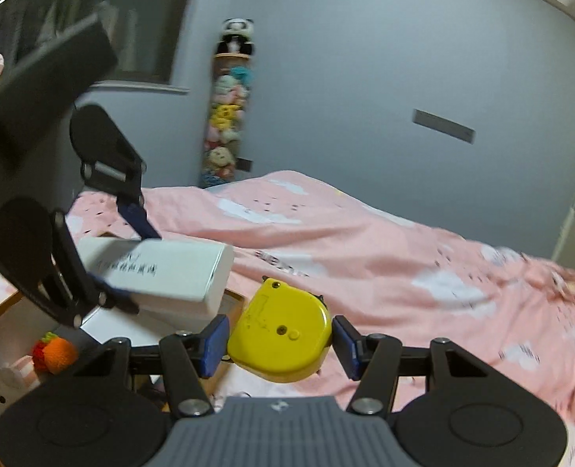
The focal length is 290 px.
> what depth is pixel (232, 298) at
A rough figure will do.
It's about 0.3 metres away.
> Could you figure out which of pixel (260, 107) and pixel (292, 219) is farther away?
Pixel (260, 107) is farther.
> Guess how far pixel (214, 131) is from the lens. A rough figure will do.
Its depth is about 2.0 metres.
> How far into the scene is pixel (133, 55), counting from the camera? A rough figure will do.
I'd estimate 1.4 metres.
